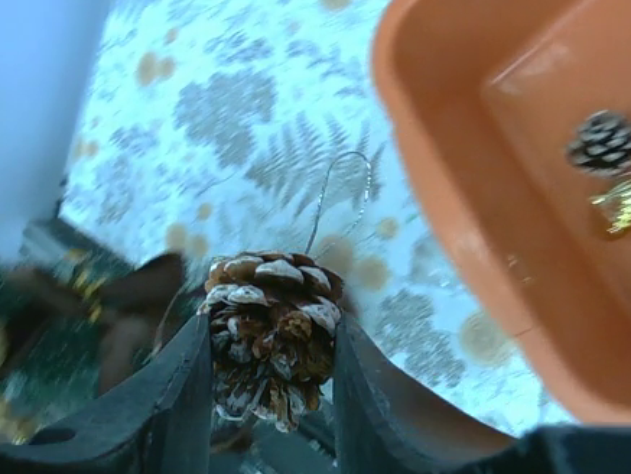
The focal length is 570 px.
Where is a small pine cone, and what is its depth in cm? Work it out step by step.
Position in the image: (607, 143)
Endpoints: (590, 174), (620, 115)
Apparent size = √((620 − 590)² + (174 − 115)²) = 66 px
Actual size ≈ 3.7 cm
Distance from the camera = focal length × actual size ÷ apparent size = 570 × 3.7 ÷ 66 = 32.0 cm
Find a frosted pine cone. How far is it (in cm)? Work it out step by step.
Position in the image: (269, 302)
Endpoints: (253, 412), (280, 254)
Apparent size = √((280 − 253)² + (412 − 254)²) = 160 px
Actual size ≈ 3.9 cm
Distance from the camera = focal length × actual size ÷ apparent size = 570 × 3.9 ÷ 160 = 13.9 cm
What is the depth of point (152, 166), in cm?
66.9
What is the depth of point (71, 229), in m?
0.793
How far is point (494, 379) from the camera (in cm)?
39.8
